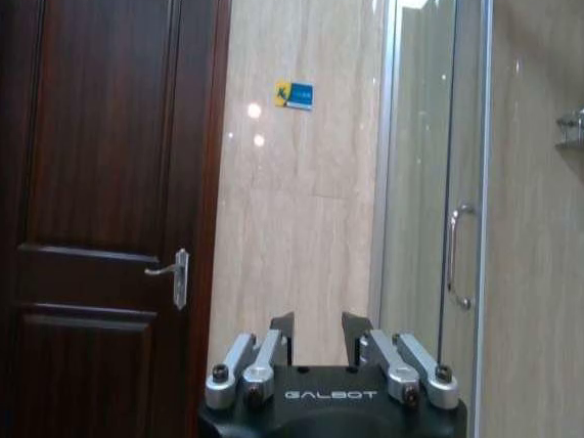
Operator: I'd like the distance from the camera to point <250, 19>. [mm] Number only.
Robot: 1073
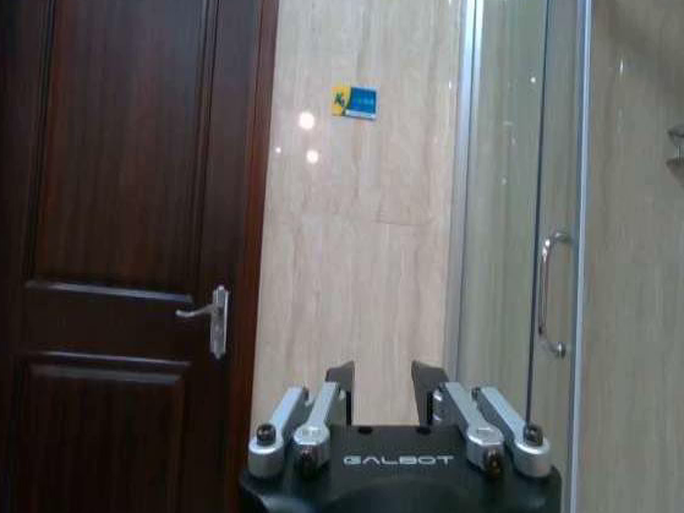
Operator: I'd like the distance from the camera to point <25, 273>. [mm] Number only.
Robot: 1093
